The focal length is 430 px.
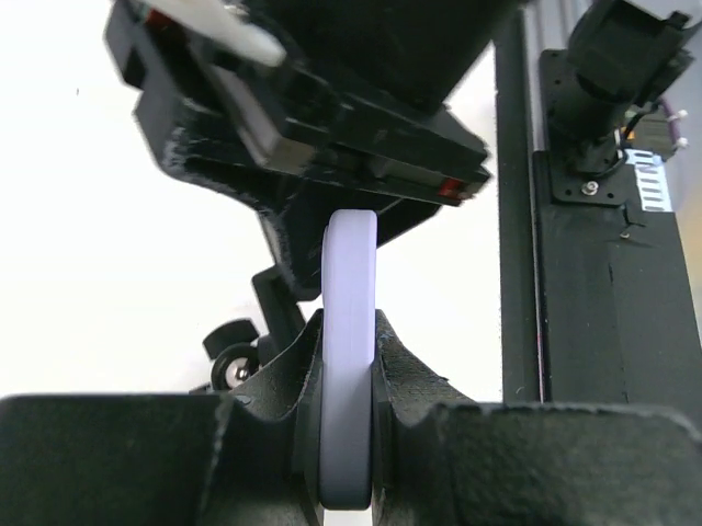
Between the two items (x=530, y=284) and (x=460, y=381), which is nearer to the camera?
(x=460, y=381)

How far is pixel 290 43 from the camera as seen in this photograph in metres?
0.083

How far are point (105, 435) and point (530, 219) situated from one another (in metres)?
0.412

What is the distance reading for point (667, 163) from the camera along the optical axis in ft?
1.342

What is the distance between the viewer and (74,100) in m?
0.465

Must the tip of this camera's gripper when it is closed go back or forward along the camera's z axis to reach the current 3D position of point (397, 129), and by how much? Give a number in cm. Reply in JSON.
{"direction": "back", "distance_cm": 4.2}

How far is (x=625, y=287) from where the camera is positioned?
0.367 meters

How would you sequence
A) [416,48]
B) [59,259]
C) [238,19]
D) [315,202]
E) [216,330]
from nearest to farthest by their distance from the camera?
[238,19] → [416,48] → [315,202] → [216,330] → [59,259]

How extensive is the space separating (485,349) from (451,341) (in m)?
0.029

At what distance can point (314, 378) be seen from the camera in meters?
0.088

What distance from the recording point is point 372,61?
0.099 meters

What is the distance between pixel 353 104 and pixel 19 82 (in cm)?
56.2

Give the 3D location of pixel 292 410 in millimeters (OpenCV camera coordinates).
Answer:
(-9, 21, 66)

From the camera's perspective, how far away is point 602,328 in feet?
1.171

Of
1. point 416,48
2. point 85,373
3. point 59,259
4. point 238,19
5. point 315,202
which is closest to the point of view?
point 238,19

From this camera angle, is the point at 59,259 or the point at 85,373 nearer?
the point at 85,373

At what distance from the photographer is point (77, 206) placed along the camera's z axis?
42.1cm

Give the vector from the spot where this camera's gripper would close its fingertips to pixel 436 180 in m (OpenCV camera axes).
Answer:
(0.028, -0.046, -0.010)

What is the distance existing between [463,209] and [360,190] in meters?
0.288

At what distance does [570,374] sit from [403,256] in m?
0.169

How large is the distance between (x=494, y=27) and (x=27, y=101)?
0.551 m

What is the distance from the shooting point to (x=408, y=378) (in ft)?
0.286

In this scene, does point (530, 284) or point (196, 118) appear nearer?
point (196, 118)

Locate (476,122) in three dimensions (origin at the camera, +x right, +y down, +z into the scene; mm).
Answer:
(124, -150, 435)

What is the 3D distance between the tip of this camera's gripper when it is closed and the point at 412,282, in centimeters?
23.7

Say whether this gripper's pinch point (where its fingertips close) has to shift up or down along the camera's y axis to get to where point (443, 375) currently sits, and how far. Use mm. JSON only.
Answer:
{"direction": "down", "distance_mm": 69}

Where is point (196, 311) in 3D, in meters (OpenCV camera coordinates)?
(-0.139, 0.037, 0.380)
